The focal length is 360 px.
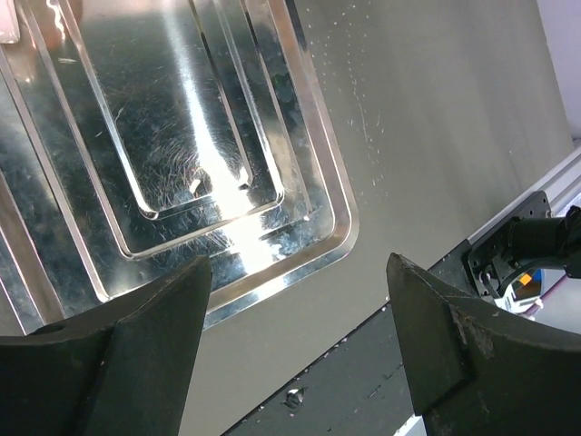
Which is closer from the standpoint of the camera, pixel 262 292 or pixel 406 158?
pixel 262 292

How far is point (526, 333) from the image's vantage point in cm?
6.9

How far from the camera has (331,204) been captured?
1.065ft

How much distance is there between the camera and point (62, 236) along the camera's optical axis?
8.67 inches

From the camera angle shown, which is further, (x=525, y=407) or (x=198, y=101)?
(x=198, y=101)

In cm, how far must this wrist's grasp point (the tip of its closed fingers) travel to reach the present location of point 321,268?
16.7

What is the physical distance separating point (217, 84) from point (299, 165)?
0.09 m

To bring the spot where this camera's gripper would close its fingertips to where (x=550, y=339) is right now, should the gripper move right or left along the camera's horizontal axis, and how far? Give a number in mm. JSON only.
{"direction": "right", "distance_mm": 45}

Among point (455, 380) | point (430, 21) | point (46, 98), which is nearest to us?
point (455, 380)

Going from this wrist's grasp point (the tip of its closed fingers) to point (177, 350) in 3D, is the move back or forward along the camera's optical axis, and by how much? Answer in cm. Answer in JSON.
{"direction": "back", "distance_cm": 4.0}

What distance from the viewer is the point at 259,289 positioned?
0.928ft

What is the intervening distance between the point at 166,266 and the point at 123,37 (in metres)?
0.16

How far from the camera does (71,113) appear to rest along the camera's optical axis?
0.739 feet

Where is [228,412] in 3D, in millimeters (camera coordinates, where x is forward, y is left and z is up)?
(272, 52, -150)

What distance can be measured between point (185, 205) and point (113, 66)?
4.16 inches

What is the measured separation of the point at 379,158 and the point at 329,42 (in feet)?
0.39

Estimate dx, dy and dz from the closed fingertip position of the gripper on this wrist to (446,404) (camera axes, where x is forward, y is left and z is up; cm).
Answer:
(-6.0, -3.7, -2.8)

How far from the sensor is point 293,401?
0.30m

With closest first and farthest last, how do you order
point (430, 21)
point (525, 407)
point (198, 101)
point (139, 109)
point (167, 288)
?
point (525, 407)
point (167, 288)
point (139, 109)
point (198, 101)
point (430, 21)

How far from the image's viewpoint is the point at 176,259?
0.837 ft

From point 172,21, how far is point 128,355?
258 millimetres

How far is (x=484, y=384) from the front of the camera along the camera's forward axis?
0.07m

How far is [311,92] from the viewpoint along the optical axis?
314 millimetres

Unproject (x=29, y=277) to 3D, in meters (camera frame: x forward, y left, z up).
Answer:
(0.208, 0.157, -0.035)

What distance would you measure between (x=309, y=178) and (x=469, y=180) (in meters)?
0.23

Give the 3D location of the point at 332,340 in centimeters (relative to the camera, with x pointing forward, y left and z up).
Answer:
(32.2, -3.4, -11.1)

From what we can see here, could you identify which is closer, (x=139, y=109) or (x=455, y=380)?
(x=455, y=380)
